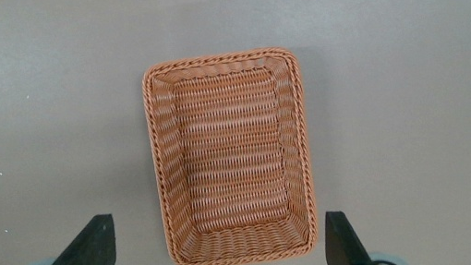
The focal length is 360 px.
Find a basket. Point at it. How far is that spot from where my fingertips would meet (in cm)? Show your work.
Where the fingertips would meet: at (220, 219), depth ~ 16.4 cm
Basket: at (226, 122), depth ~ 61.6 cm
Ahead = object depth - fingertip depth = 61.6 - 16.4 = 45.2 cm
Right of the fingertips ~ -1.9 cm
Down from the fingertips ~ -0.3 cm
Total distance = sqrt(ahead**2 + right**2 + down**2) = sqrt(45.2**2 + (-1.9)**2 + (-0.3)**2) = 45.2 cm
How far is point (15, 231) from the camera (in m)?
0.64
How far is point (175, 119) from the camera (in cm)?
61.0
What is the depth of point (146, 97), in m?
0.56
